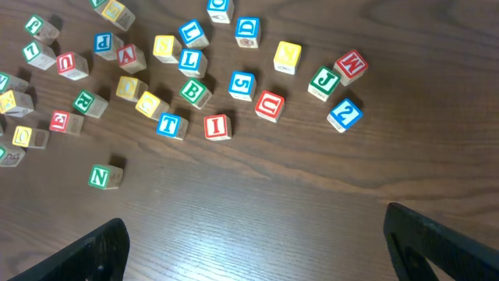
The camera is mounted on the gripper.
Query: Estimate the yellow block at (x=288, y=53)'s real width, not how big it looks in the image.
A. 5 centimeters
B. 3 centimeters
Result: B.
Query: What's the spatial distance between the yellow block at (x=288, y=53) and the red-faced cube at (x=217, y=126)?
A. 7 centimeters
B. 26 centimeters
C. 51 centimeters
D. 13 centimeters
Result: D.
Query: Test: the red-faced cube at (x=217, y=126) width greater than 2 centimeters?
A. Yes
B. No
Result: A.
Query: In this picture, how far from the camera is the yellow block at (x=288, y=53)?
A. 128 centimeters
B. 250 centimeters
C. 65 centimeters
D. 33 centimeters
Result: D.
